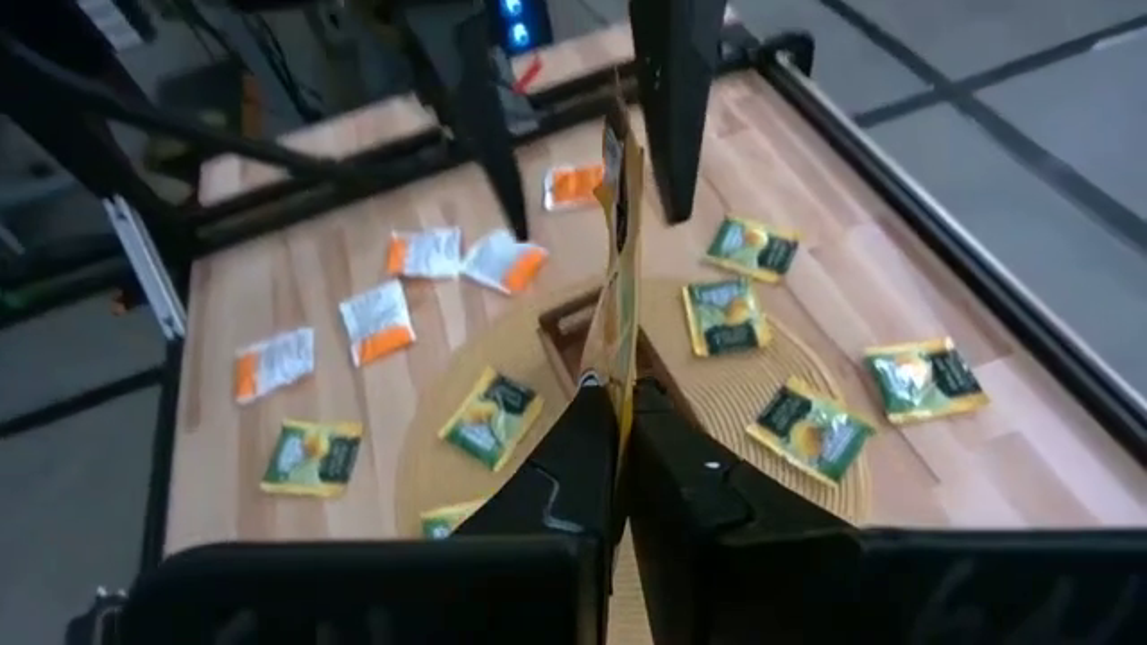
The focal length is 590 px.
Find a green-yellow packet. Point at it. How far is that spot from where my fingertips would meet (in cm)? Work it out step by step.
Where the fingertips would meet: pixel (627, 417), depth ≈ 10.9 cm
Green-yellow packet: pixel (925, 378), depth ≈ 46.1 cm
Ahead = object depth - fingertip depth = 46.1 - 10.9 = 35.2 cm
Right of the fingertips ≈ 27.2 cm
Down from the fingertips ≈ 3.0 cm
Straight-line distance = sqrt(ahead^2 + right^2 + down^2) = sqrt(35.2^2 + 27.2^2 + 3.0^2) = 44.6 cm
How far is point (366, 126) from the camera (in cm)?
77.6
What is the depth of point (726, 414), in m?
0.47
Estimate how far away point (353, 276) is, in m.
0.63
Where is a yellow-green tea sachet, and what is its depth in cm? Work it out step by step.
Location: (723, 312)
Opposite edges: (687, 322), (759, 310)
Apparent size = sqrt((759 - 687)^2 + (322 - 310)^2) = 73 px
Real size ≈ 6.4 cm
Distance = focal length * real size / apparent size = 590 * 6.4 / 73 = 51.7 cm
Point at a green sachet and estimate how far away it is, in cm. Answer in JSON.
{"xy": [807, 429], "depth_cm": 44.9}
